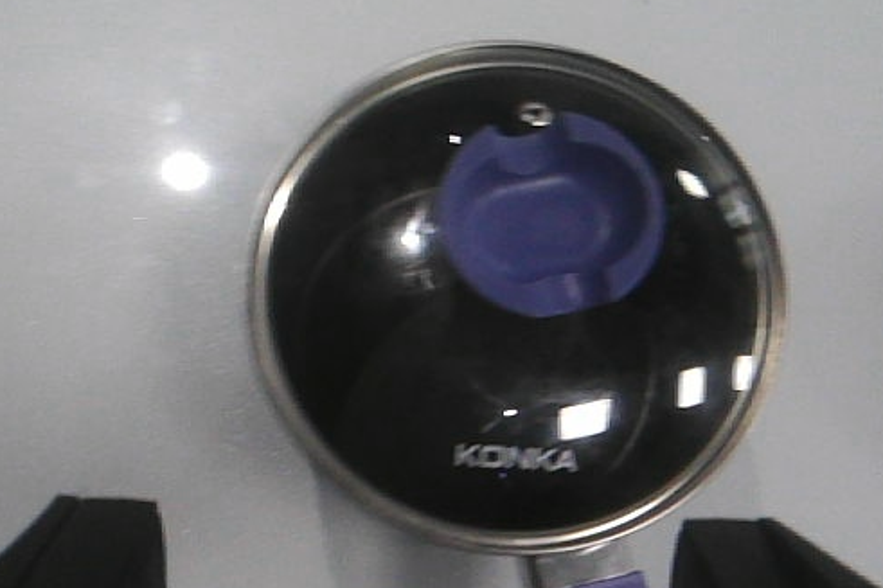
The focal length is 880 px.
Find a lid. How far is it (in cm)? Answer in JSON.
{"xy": [518, 286], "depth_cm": 23.3}
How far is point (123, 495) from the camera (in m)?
0.340
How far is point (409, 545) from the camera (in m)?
0.343
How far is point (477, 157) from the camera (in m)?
0.239
